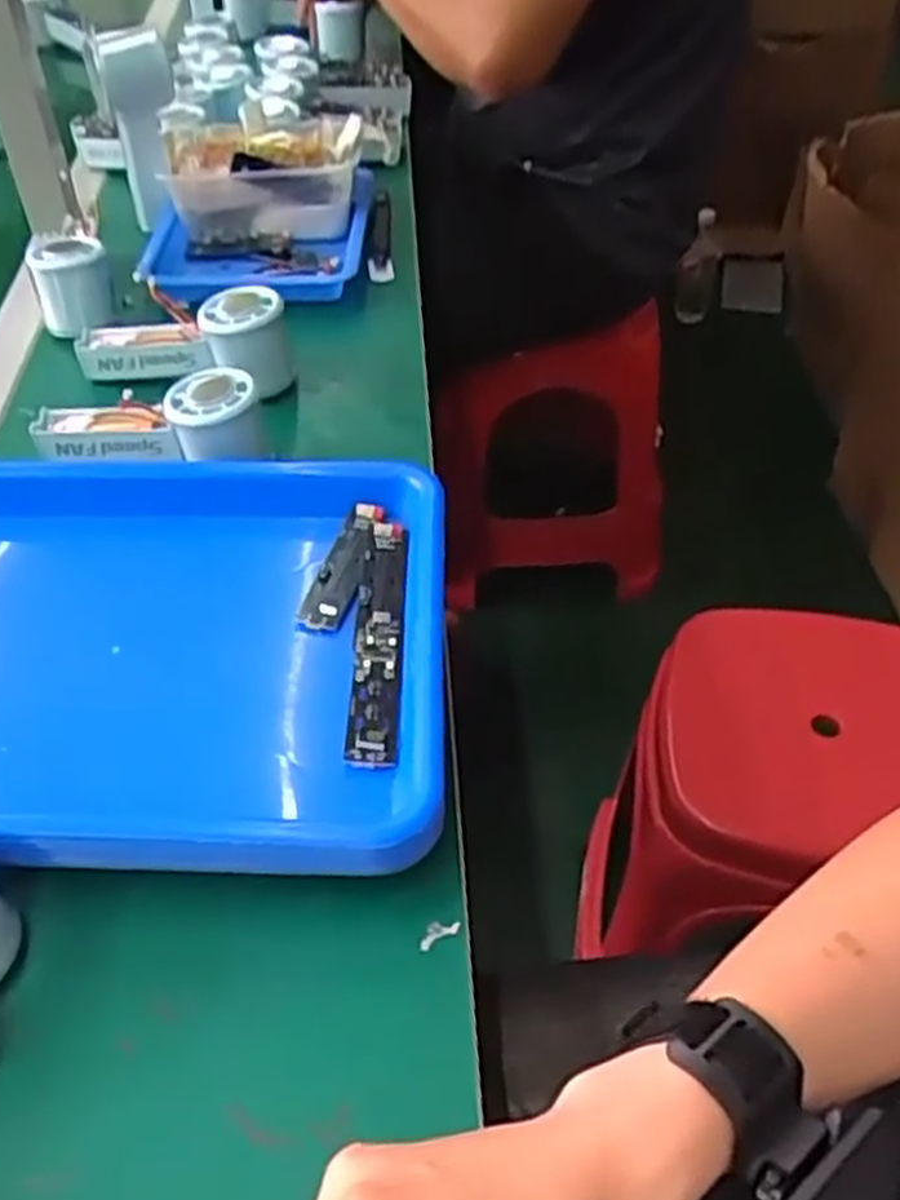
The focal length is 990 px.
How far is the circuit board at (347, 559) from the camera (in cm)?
53.7
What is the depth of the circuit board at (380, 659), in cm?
50.0
